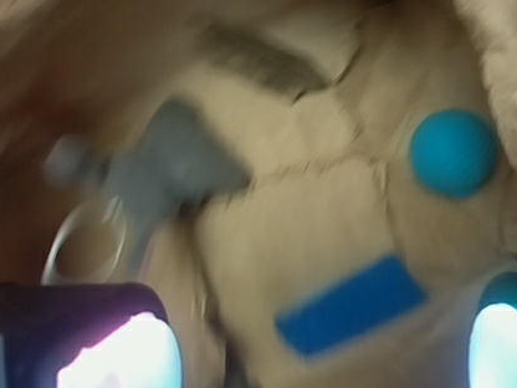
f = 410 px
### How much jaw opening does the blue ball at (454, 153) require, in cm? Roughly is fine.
4 cm wide.

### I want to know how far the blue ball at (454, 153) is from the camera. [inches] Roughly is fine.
Looks like 8 in.

